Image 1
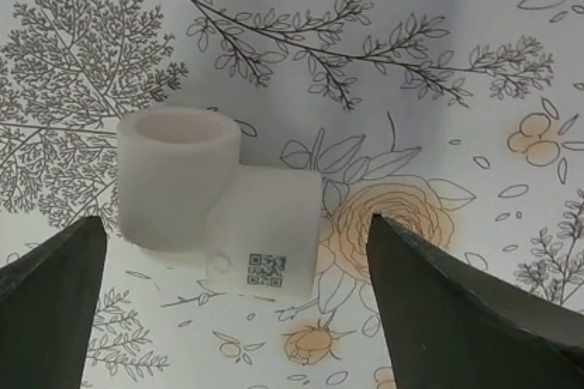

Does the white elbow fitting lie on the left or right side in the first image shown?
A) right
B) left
B
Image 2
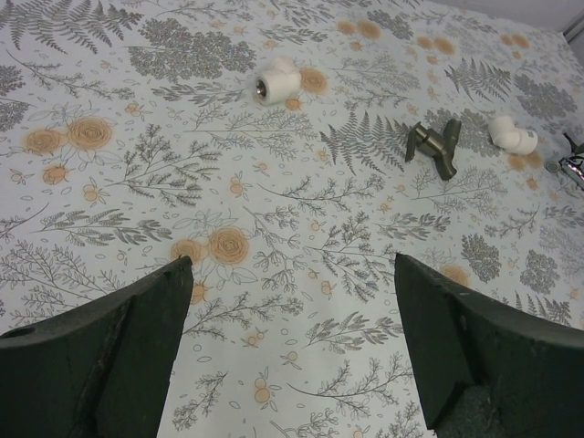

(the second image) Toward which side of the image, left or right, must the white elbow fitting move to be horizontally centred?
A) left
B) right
A
